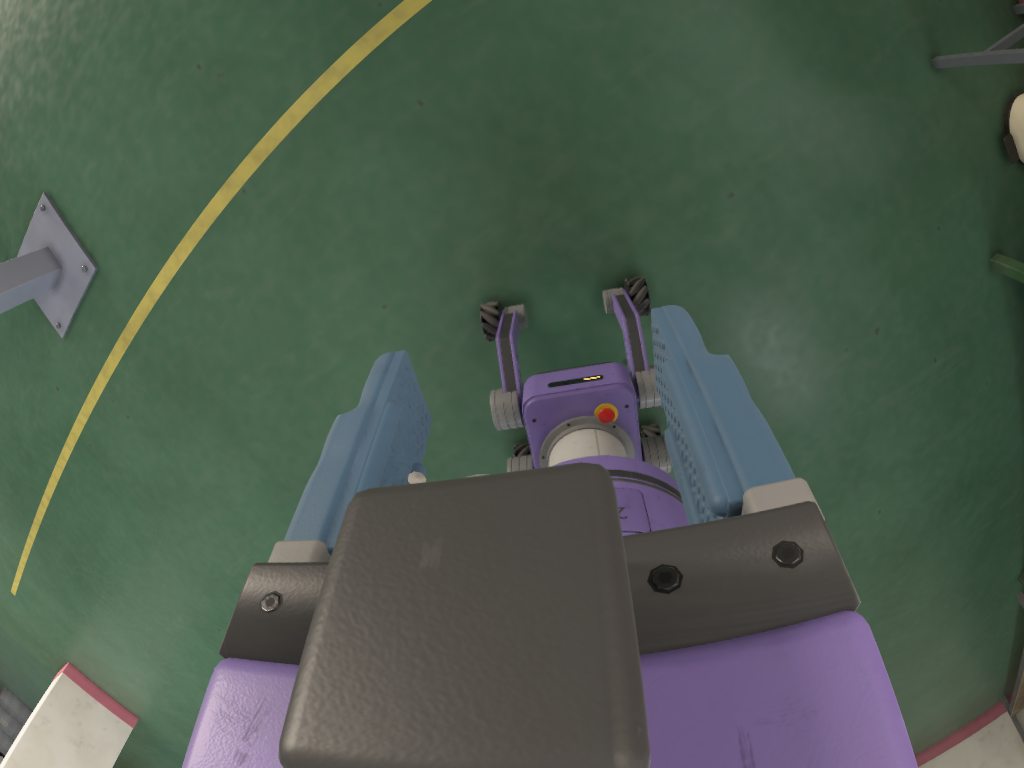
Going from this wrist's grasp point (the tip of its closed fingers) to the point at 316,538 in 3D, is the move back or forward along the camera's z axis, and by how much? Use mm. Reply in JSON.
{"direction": "back", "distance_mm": 62}

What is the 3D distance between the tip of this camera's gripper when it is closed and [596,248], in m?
1.17

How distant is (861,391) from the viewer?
1379 millimetres

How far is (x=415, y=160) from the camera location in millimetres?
1191

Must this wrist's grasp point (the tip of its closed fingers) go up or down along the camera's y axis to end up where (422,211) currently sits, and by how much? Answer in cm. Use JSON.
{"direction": "up", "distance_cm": 43.1}

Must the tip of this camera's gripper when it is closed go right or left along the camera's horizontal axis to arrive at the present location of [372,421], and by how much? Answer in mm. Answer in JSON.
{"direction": "left", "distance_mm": 42}

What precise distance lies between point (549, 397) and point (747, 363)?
702 mm

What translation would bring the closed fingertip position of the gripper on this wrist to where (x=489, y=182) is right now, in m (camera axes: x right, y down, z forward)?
(-0.062, -0.490, 1.050)

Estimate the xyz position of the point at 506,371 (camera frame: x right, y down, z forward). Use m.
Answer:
(-0.012, -0.027, 1.110)

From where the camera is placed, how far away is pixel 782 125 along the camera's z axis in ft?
3.55

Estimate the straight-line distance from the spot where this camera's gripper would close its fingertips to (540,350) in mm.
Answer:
1239

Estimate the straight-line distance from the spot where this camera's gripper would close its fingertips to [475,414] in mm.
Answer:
1338

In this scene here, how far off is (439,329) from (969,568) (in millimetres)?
2681

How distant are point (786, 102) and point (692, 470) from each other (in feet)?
4.47

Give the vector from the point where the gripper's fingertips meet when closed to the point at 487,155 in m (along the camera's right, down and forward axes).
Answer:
(-0.067, -0.552, 1.021)

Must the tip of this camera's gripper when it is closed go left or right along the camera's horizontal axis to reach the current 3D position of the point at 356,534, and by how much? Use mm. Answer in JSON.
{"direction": "left", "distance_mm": 24}

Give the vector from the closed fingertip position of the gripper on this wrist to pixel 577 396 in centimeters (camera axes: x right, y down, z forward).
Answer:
(12.0, 3.0, 84.2)

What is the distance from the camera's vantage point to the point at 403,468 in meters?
0.14

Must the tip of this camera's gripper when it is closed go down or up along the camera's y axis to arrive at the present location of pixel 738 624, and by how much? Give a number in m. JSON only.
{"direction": "down", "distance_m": 0.035}

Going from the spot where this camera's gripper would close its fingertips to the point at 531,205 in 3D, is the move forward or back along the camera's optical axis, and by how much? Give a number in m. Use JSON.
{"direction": "forward", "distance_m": 1.069}
